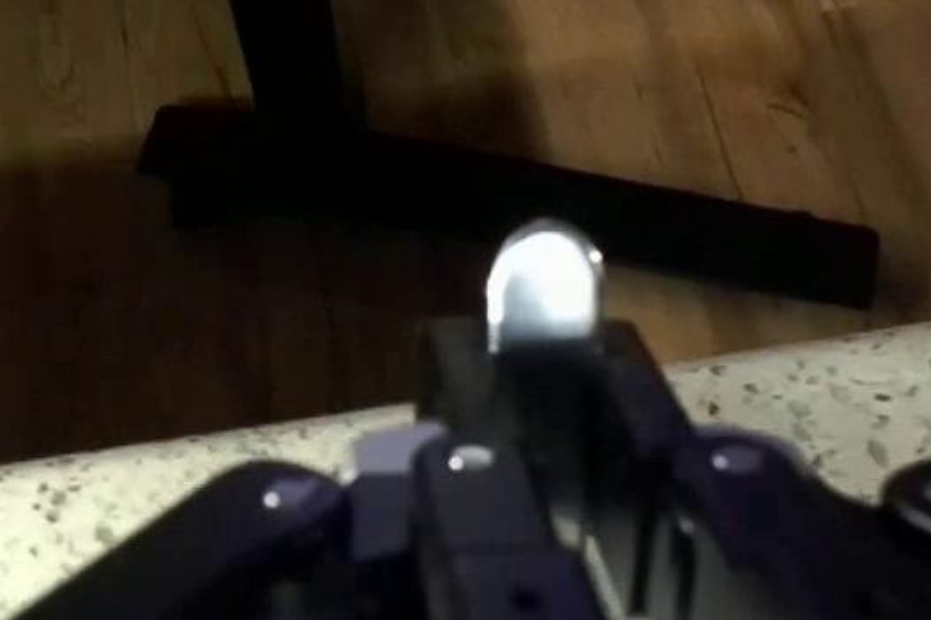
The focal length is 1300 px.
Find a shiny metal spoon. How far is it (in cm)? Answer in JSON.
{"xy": [543, 283], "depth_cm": 15.7}
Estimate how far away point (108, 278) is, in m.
1.25
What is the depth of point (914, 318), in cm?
114.6
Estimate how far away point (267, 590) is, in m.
0.11
